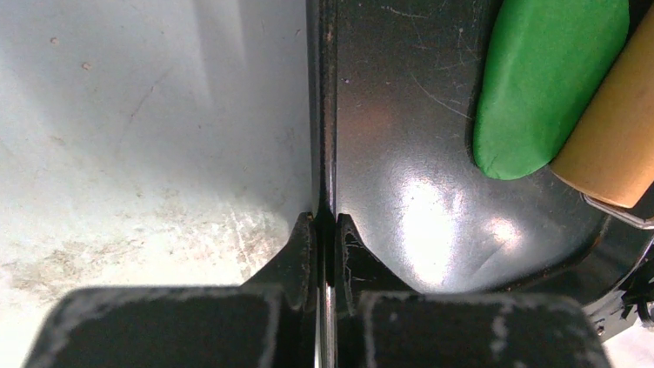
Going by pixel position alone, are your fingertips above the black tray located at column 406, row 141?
No

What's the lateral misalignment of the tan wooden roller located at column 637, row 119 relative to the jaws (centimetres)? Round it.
Right 13 cm

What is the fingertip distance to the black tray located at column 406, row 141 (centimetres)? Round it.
4 cm

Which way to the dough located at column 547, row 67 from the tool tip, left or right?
Right

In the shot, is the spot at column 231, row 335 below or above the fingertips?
Below

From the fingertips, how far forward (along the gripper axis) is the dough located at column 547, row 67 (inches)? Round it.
2 in

